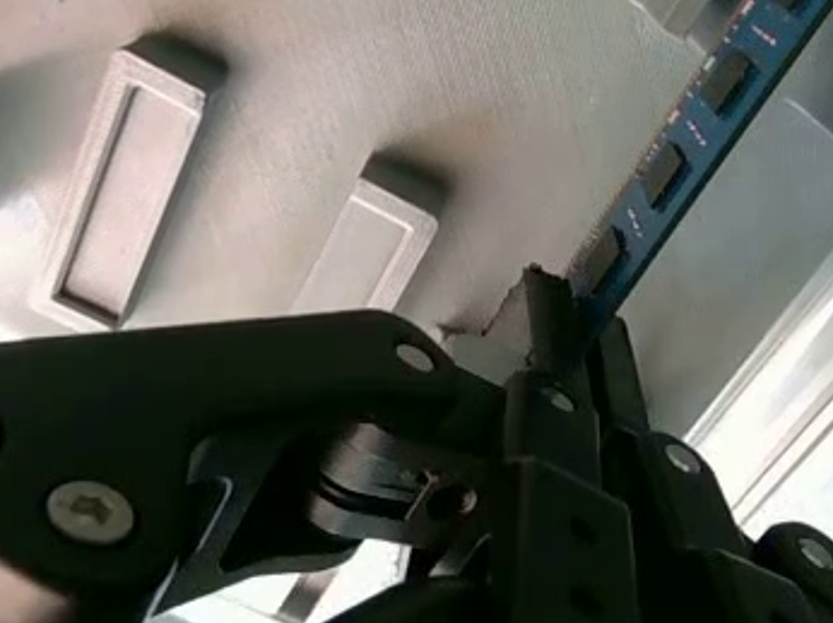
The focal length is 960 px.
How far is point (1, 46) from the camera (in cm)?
17.7
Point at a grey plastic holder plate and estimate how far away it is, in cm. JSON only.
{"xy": [148, 111], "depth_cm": 17.2}
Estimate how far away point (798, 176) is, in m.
0.18
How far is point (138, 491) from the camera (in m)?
0.08
